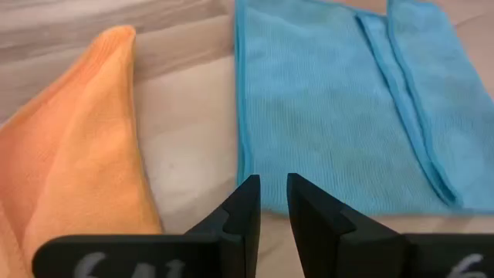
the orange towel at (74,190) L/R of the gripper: left
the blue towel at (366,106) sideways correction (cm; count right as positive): 8.2
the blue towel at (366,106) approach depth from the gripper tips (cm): 9.8
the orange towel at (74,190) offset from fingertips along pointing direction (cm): 1.1
